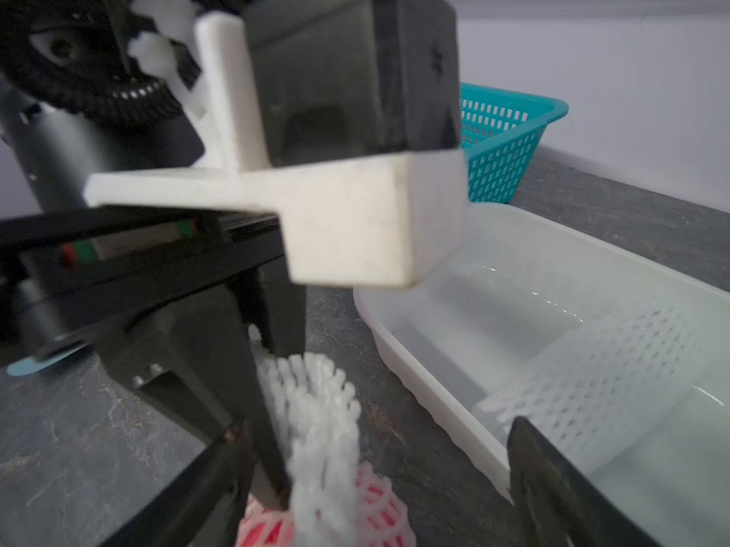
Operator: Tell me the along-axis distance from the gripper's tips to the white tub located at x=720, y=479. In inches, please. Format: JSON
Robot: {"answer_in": 1.5}
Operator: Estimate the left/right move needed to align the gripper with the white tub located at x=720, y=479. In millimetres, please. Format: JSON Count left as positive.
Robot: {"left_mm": -178}
